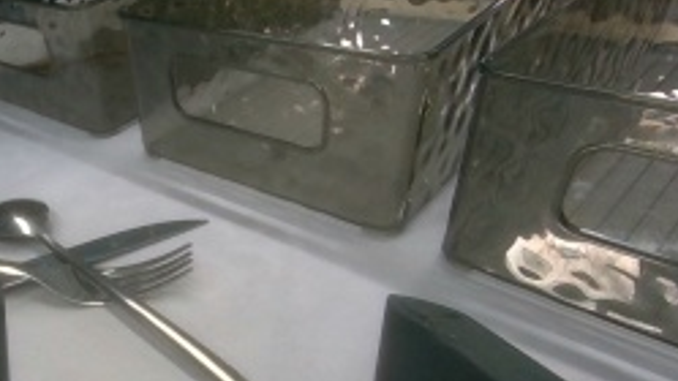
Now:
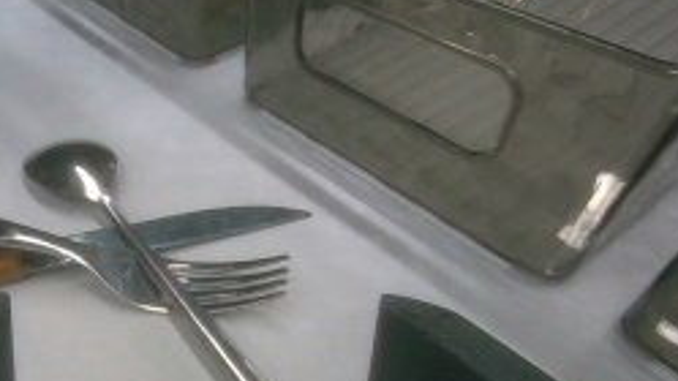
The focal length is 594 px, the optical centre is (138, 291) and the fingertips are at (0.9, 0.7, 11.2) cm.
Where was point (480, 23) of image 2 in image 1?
[290, 55]
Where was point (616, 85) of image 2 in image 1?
[383, 80]
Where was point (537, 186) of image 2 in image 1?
[360, 164]
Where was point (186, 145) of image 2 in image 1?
[103, 191]
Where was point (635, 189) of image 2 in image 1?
[420, 151]
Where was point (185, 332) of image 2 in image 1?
[121, 315]
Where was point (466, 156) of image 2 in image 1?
[306, 152]
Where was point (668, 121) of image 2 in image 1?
[422, 96]
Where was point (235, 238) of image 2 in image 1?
[151, 246]
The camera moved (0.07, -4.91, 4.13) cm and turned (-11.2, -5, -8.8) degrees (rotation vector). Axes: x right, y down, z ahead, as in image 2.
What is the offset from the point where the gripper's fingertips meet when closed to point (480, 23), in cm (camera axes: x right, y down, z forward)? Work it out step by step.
Same point in image 1: (290, 55)
Lens distortion: small
Without the rotation = (290, 55) rotated by (11.2, 5, 8.8) degrees = (415, -67)
Disparity in y = -67 - 23 = -90 px
Pixels from centre = -67 - 291 = -358 px
Depth = (focal length × move down - pixels from centre × move ahead) / disparity = (594 × (-4.91) - (-358) × 4.13) / (-90) = (-2916.54 - (-1478.54)) / (-90) = -1438 / (-90) = 16.0 cm
Right of the camera = (x - centre x) × depth / focal length = (480 - 138) × 16.0 / 594 = 9.2 cm
Down from the camera = (y - centre y) × depth / focal length = (23 - 291) × 16.0 / 594 = -7.2 cm
From the fingertips = (right, down, depth) - fingertips = (9.2, -7.2, 16.0) - (0.9, 0.7, 11.2) = (8.3, -7.9, 4.8) cm
Is that point where the fingertips would close? no
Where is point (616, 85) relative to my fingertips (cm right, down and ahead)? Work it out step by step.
Same point in image 1: (383, 80)
Lens distortion: small
Without the rotation = (383, 80) rotated by (11.2, 5, 8.8) degrees = (516, -24)
Disparity in y = -24 - 85 = -109 px
Pixels from centre = -24 - 291 = -315 px
Depth = (focal length × move down - pixels from centre × move ahead) / disparity = (594 × (-4.91) - (-315) × 4.13) / (-109) = (-2916.54 - (-1300.95)) / (-109) = -1615.59 / (-109) = 14.8 cm
Right of the camera = (x - centre x) × depth / focal length = (616 - 138) × 14.8 / 594 = 11.9 cm
Down from the camera = (y - centre y) × depth / focal length = (85 - 291) × 14.8 / 594 = -5.1 cm
From the fingertips = (right, down, depth) - fingertips = (11.9, -5.1, 14.8) - (0.9, 0.7, 11.2) = (11.0, -5.8, 3.6) cm
Is that point where the fingertips would close? no
